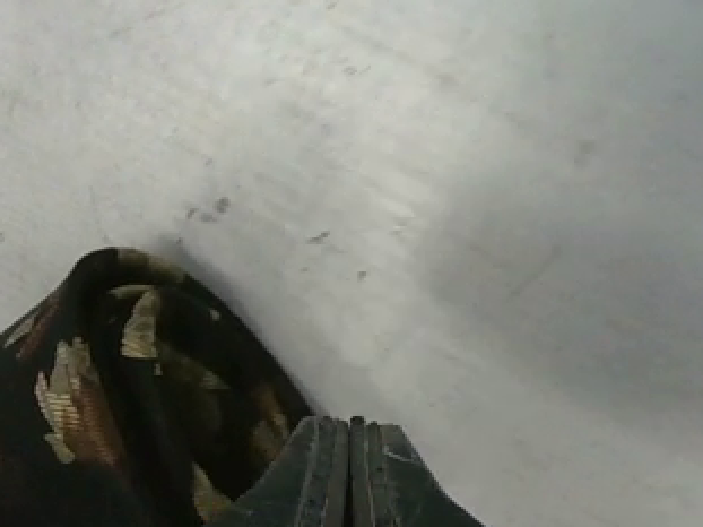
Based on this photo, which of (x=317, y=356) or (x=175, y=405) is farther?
(x=317, y=356)

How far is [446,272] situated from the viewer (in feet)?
0.62

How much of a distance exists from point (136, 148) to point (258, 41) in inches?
1.49

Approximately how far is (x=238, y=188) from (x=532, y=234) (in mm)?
64

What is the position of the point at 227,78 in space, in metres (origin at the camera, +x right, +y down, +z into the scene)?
(-0.026, -0.039, 0.188)

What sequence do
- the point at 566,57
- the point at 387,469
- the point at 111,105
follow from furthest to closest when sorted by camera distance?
1. the point at 111,105
2. the point at 566,57
3. the point at 387,469

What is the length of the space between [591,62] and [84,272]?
105 mm

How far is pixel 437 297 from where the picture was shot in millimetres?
192

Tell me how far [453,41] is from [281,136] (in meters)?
0.04

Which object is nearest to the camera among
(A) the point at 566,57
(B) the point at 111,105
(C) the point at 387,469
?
(C) the point at 387,469

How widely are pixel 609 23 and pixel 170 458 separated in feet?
0.38

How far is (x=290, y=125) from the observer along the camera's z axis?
0.616 ft

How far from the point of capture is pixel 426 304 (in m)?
0.19

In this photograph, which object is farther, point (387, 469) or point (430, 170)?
point (430, 170)

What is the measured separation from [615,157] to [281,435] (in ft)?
0.30

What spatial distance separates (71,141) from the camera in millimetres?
202

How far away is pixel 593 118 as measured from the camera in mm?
172

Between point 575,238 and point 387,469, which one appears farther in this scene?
point 575,238

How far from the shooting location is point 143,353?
0.17 metres

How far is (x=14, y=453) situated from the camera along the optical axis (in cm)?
16.8

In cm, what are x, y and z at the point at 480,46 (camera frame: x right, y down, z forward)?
(2.5, -4.2, 17.3)

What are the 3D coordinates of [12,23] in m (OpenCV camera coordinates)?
(-0.075, -0.053, 0.197)

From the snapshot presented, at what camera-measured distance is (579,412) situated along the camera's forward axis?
0.19m
